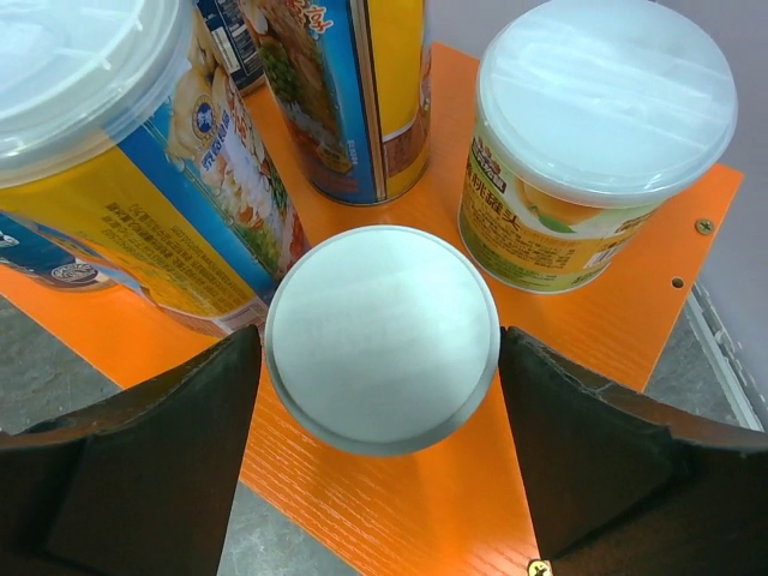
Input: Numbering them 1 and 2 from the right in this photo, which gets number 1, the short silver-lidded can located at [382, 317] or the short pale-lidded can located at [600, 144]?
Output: the short pale-lidded can
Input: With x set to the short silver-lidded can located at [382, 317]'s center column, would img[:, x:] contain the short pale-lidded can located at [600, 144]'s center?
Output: yes
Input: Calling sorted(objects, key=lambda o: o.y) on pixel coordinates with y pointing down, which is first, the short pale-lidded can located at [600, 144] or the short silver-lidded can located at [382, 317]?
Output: the short pale-lidded can
